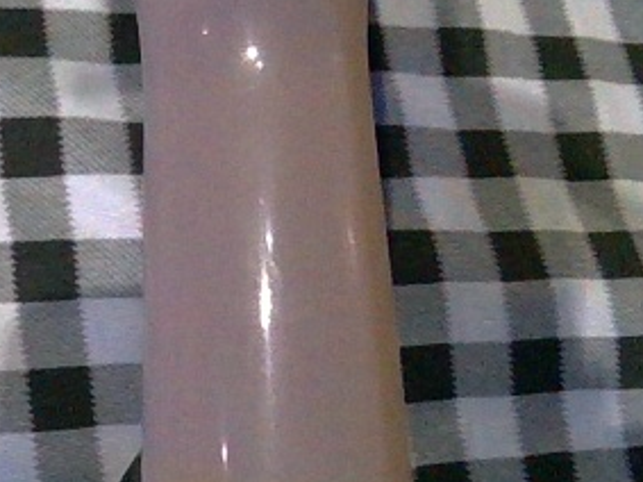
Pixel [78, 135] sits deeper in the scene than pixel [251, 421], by 7.8 centimetres.
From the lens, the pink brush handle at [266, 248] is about 8.0 centimetres away.
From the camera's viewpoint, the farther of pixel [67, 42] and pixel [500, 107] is pixel [500, 107].
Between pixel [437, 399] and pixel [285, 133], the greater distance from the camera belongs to pixel [437, 399].
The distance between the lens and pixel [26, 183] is 14.7 centimetres.
